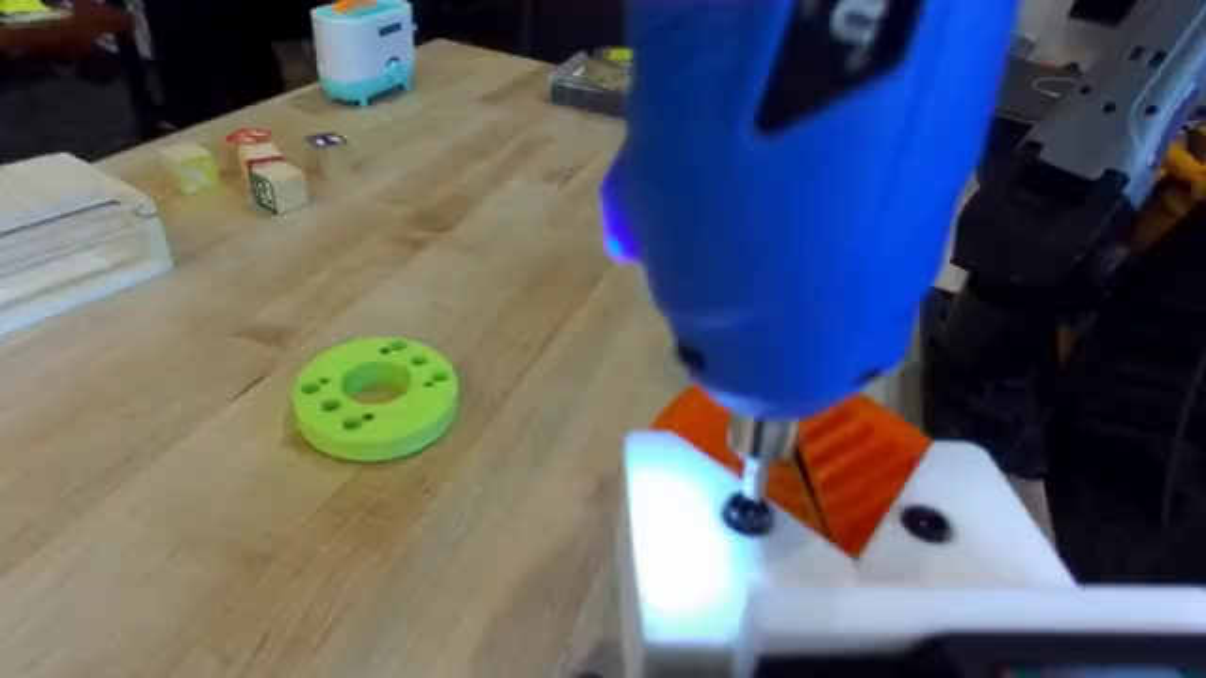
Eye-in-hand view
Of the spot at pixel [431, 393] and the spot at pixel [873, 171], the spot at pixel [873, 171] is higher.
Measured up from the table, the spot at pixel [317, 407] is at 1.9 cm.
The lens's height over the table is 28.1 cm.
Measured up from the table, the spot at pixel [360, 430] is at 1.9 cm.
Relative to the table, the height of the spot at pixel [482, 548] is 0.0 cm.
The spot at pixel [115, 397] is 0.0 cm above the table.
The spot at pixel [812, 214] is 25.3 cm above the table.
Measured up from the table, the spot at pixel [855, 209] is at 25.3 cm.
